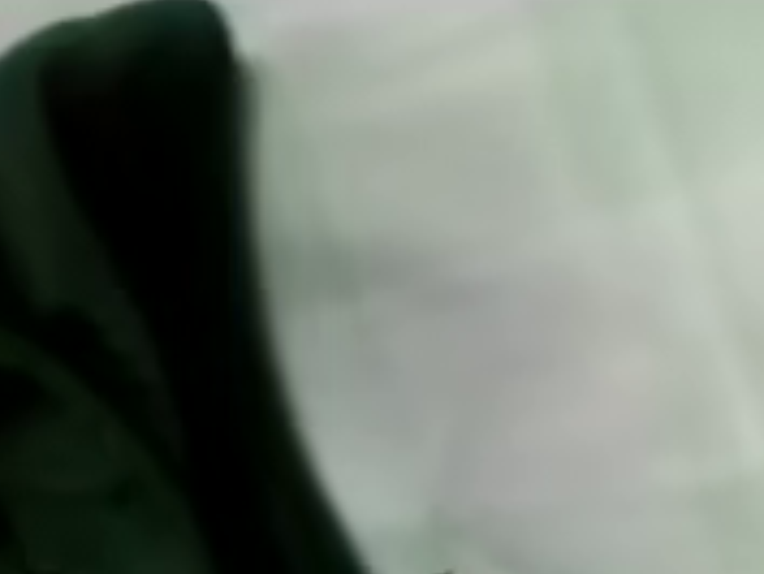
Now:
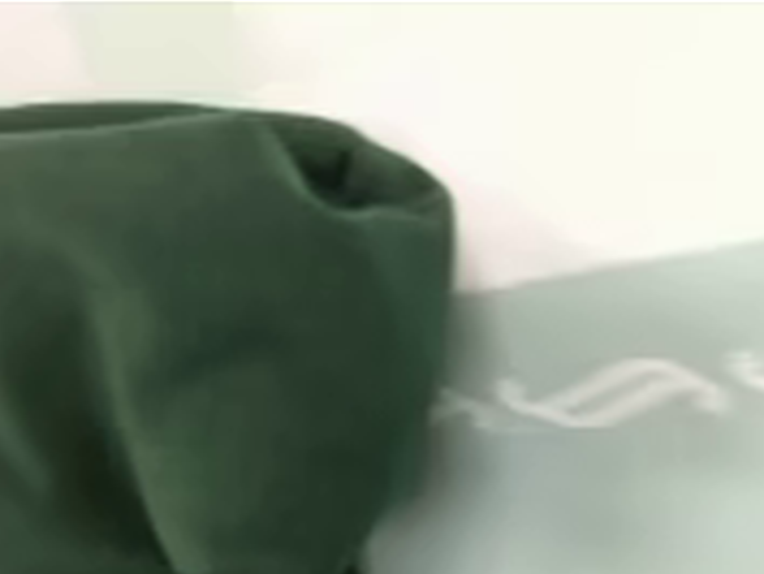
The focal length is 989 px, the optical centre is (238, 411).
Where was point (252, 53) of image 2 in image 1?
out of view
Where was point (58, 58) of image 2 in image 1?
out of view
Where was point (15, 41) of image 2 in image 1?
out of view
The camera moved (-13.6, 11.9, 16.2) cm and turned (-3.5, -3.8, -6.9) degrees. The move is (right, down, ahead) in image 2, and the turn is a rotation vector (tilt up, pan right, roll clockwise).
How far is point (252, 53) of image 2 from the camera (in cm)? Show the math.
Match in image 1: out of view, so can't triangulate
Depth by eye ≈ 17.4 cm
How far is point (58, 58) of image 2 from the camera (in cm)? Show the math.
Match in image 1: out of view, so can't triangulate
Depth by eye ≈ 19.9 cm
